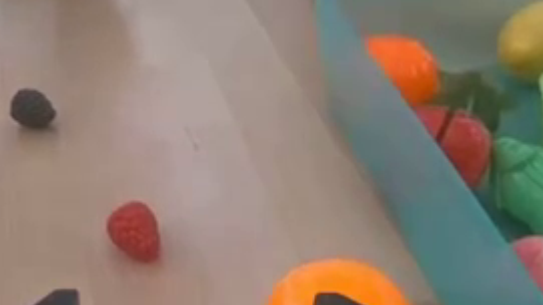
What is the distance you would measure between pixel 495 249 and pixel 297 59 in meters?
0.249

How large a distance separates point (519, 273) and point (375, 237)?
0.345 feet

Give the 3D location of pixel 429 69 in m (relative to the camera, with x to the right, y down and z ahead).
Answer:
(0.078, -0.042, 0.361)

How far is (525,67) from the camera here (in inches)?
15.16

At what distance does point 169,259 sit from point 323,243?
2.83 inches

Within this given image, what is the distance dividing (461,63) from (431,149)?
0.573 ft

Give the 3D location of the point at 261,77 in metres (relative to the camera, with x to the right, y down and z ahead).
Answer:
(-0.009, -0.047, 0.427)

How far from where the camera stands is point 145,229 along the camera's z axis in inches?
11.53

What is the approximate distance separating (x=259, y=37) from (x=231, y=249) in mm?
208

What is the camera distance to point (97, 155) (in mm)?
363

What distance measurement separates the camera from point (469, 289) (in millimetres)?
247

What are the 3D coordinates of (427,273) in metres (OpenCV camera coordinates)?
(0.064, 0.052, 0.286)

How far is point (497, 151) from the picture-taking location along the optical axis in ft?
1.032

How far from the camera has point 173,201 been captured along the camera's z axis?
33.1 cm

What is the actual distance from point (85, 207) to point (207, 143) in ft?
0.267

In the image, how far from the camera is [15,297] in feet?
0.905

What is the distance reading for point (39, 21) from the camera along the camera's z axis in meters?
0.506

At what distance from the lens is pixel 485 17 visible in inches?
16.19

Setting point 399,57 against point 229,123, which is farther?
point 229,123
